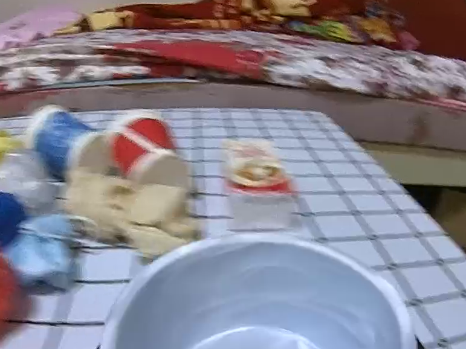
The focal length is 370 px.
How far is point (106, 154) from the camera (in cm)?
32.4
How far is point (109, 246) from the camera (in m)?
0.258
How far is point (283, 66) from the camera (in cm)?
63.9
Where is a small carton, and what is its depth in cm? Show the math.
Pixel: (260, 188)
Opposite edges: (226, 185), (292, 183)
Size in the image = sqrt((292 - 226)**2 + (185 - 183)**2) = 66 px
True size ~ 5.1 cm
Distance from the camera = focal length * true size / size in the image = 370 * 5.1 / 66 = 28.6 cm
